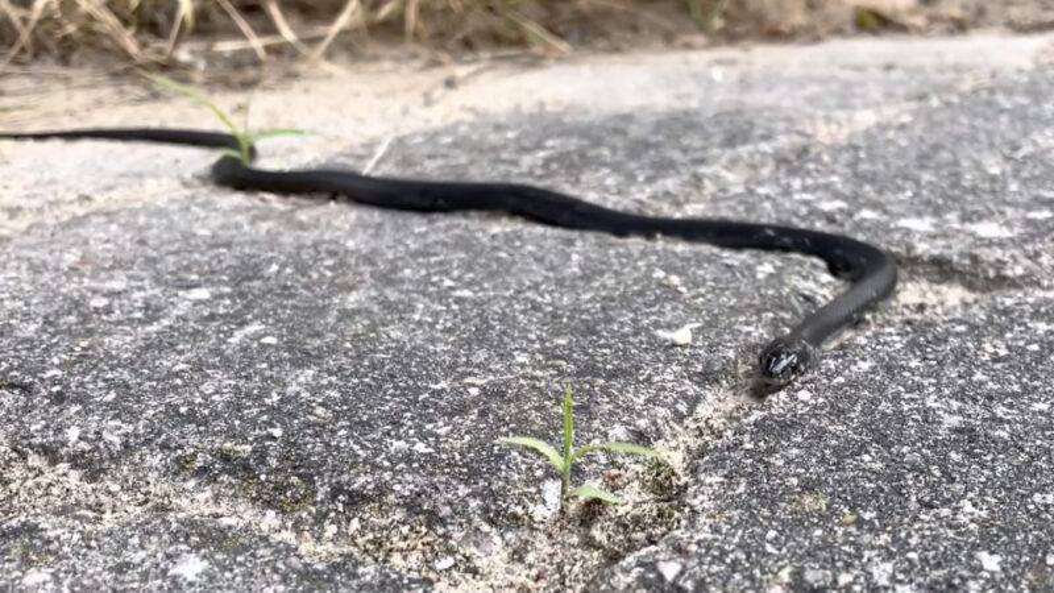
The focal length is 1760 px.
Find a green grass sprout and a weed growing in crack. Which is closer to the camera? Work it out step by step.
Green grass sprout: pixel (577, 455), depth ≈ 57.4 cm
Weed growing in crack: pixel (227, 119), depth ≈ 87.0 cm
Depths: 57.4 < 87.0
Closer: green grass sprout
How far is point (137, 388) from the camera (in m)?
0.62
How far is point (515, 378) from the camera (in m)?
0.64
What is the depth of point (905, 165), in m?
0.84
